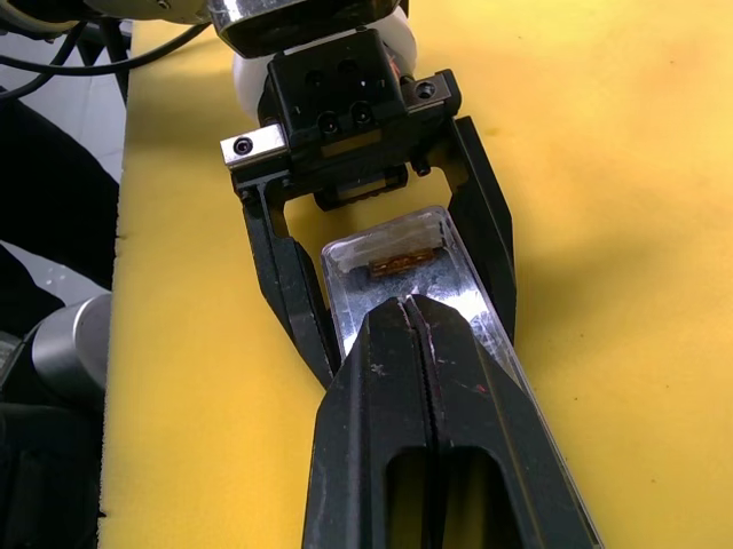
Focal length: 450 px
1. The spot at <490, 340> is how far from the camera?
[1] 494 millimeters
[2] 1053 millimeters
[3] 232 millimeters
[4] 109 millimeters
4
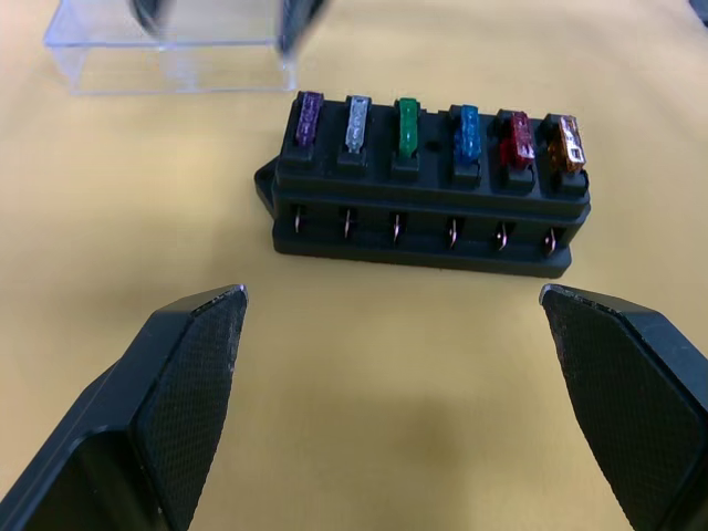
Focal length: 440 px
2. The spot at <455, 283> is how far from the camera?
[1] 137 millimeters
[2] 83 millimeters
1
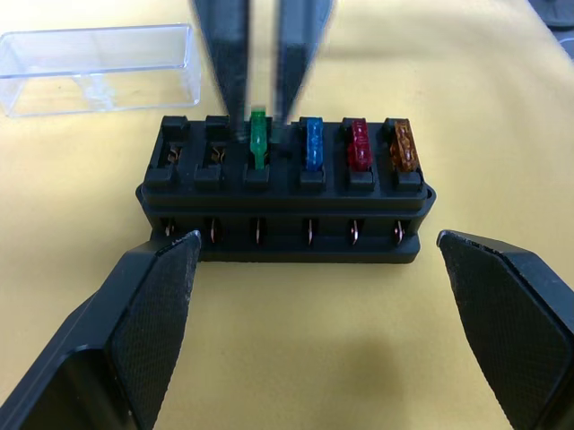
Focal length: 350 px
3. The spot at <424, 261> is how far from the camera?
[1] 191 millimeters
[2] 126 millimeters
2
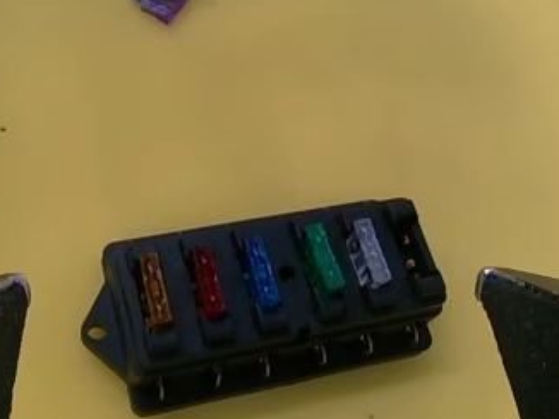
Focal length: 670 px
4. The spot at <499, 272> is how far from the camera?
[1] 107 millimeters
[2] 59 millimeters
1
